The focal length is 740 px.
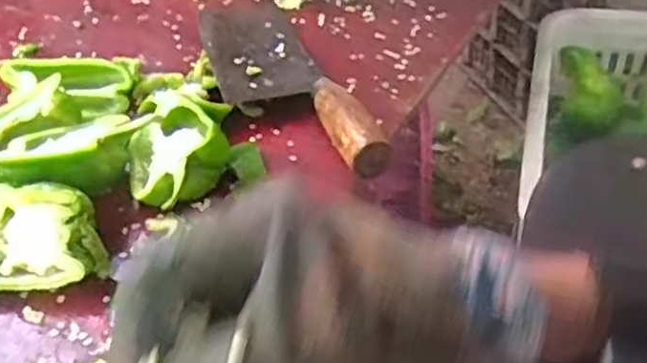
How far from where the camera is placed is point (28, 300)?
435 mm

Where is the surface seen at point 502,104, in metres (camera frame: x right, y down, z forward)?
(0.253, -0.109, 1.062)

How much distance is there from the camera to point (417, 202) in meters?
0.605

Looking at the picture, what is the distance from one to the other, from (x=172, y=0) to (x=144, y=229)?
284 millimetres

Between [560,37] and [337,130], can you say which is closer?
[337,130]

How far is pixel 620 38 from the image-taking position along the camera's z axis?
772 millimetres

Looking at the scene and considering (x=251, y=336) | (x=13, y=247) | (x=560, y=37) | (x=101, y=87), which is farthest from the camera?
(x=560, y=37)

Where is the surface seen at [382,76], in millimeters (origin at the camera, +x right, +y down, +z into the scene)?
(46, -82, 582)

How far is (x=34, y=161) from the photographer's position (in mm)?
473

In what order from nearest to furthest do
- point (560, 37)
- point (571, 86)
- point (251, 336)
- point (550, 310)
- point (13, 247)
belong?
1. point (251, 336)
2. point (550, 310)
3. point (13, 247)
4. point (571, 86)
5. point (560, 37)

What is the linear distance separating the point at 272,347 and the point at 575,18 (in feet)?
2.142

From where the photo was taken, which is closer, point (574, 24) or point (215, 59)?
point (215, 59)

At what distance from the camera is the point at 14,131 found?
51.3cm

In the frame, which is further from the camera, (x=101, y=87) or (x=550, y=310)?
(x=101, y=87)

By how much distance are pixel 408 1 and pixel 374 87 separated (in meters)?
0.119

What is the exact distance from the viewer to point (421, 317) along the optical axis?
22.5 centimetres

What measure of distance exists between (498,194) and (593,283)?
29.58 inches

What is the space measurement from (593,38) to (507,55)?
0.791 ft

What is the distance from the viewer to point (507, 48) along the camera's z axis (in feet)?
3.297

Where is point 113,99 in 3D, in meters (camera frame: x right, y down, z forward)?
(-0.158, -0.061, 0.555)

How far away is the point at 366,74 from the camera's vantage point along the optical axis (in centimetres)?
58.6

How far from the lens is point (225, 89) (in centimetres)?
55.4

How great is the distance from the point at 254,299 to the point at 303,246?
2.1 cm
